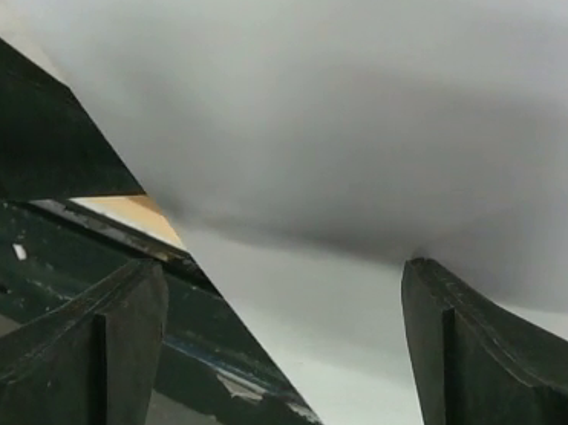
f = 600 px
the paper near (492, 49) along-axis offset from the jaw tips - 1.3 cm
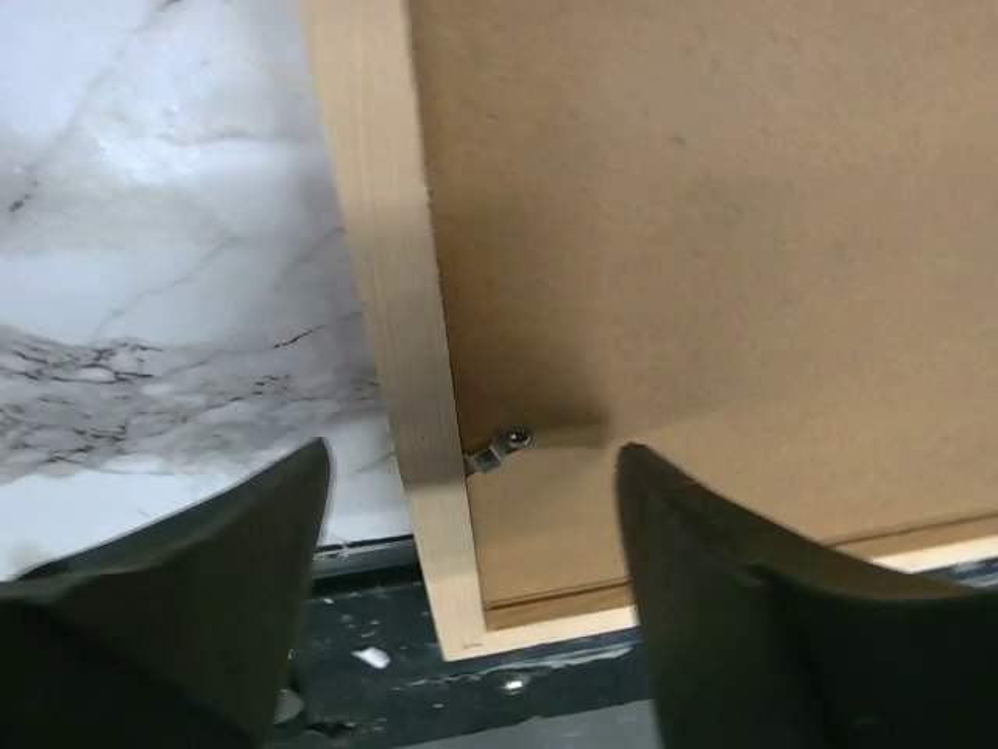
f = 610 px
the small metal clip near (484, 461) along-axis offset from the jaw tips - 0.5 cm
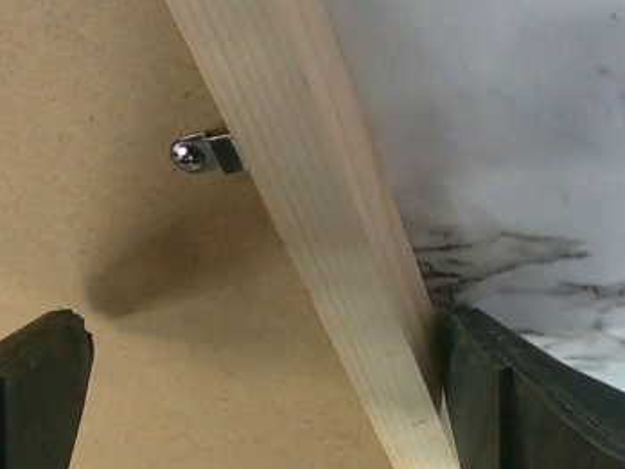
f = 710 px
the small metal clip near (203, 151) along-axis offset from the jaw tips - 1.3 cm
